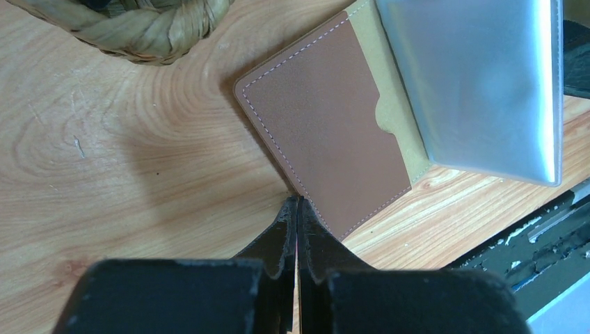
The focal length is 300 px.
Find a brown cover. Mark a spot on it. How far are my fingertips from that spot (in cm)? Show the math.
Where the fingertips would meet: pixel (297, 205), depth ≈ 14.9 cm
Brown cover: pixel (308, 95), depth ≈ 13.6 cm
Forward = object depth − fingertip depth = 13.6 − 14.9 = -1.3 cm
Right of the fingertips ≈ 0.5 cm
Down from the fingertips ≈ -5.1 cm
Total distance = √(forward² + right² + down²) = √((-1.3)² + 0.5² + (-5.1)²) = 5.3 cm
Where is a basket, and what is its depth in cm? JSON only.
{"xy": [146, 31], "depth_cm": 5.4}
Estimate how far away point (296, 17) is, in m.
0.127
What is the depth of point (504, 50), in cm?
10.6
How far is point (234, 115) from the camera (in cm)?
12.9
